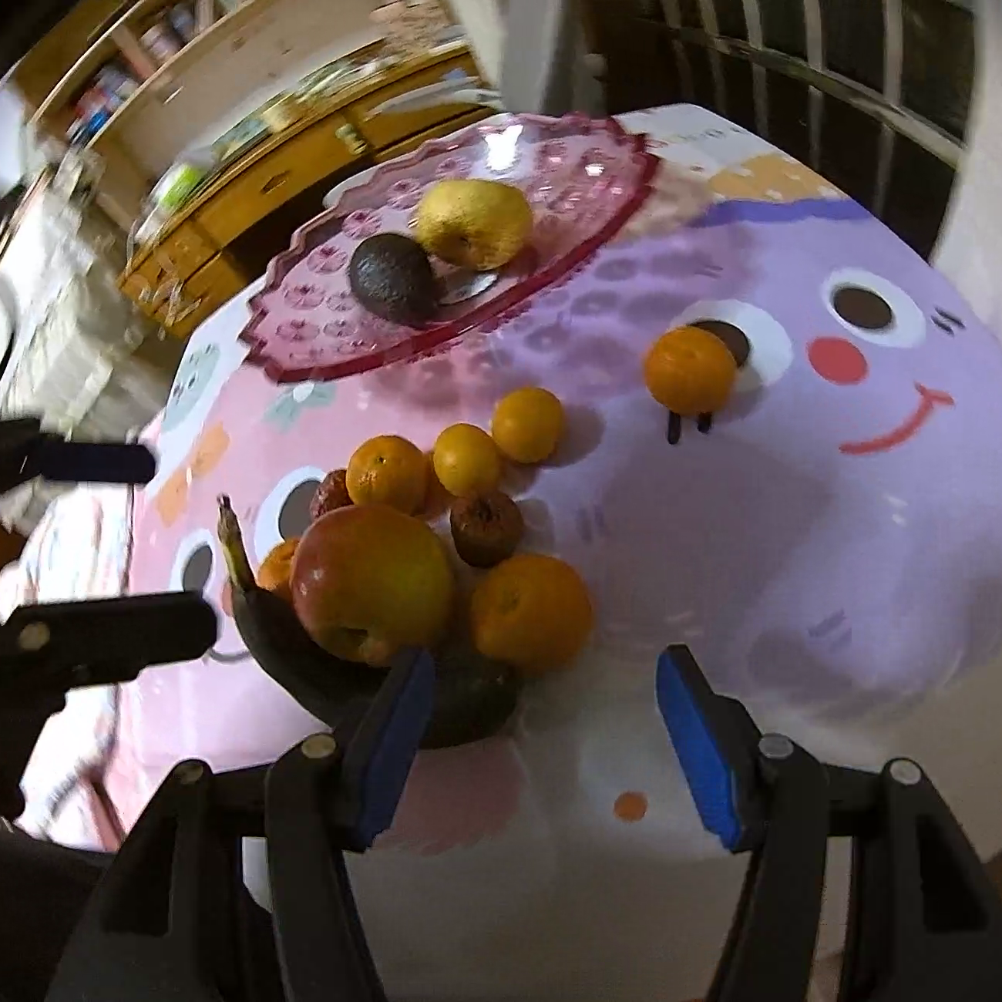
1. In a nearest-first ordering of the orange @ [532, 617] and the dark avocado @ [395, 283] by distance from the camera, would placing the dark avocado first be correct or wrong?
wrong
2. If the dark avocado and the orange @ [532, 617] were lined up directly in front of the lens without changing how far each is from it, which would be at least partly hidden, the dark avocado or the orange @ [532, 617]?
the dark avocado
